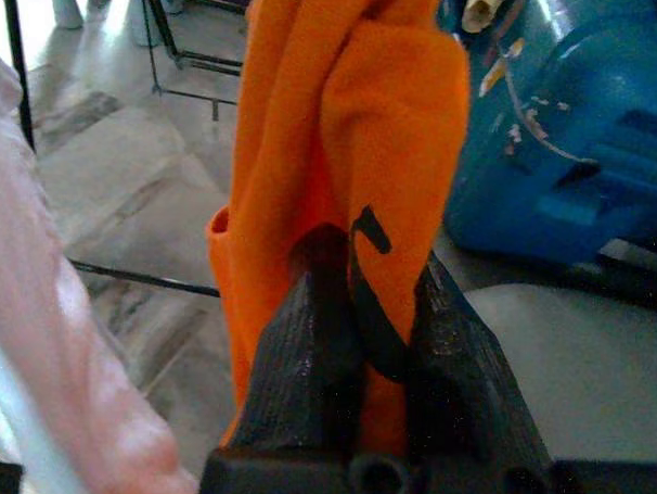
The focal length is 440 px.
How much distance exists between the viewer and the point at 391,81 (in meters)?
0.06

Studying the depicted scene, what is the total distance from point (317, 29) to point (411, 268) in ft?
0.12

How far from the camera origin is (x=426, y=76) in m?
0.06

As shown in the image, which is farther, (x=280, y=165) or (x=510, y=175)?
(x=510, y=175)

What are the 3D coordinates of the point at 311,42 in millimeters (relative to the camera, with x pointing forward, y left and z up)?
(64, 3, 30)

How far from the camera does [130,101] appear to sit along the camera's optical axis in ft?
3.83

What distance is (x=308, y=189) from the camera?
80 millimetres

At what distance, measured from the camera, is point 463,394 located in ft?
0.19

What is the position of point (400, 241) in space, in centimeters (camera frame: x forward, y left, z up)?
(6.0, -1.0, 0.1)

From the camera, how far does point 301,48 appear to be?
0.214 ft

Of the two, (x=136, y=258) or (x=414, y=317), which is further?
(x=136, y=258)

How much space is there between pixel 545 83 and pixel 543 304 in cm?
19.0

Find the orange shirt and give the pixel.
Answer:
(399, 148)

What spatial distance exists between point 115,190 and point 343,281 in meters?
1.06

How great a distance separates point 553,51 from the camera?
0.38 meters

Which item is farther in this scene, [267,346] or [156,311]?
[156,311]

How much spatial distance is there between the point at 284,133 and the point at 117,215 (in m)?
1.00

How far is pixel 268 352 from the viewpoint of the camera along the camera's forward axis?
6.0cm
